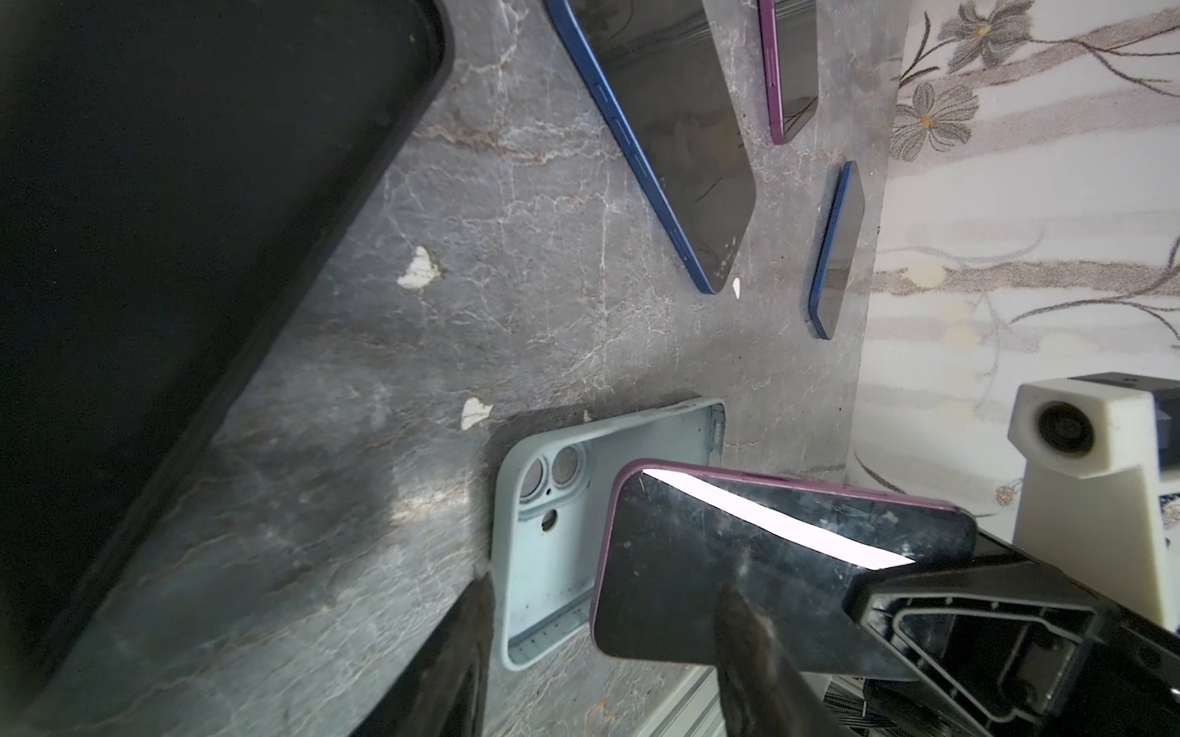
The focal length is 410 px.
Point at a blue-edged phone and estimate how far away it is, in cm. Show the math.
Position in the image: (845, 216)
Opposite edges: (817, 332), (857, 170)
Apparent span = sqrt((857 - 817)^2 + (332 - 170)^2) = 167 px
Physical span ≈ 15.0 cm
Distance from the camera = focal length * physical span / apparent span = 410 * 15.0 / 167 = 36.8 cm
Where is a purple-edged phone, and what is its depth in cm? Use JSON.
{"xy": [780, 62], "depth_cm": 23.6}
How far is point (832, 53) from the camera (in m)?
0.33
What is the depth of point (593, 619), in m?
0.14
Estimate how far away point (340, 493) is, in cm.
9.9
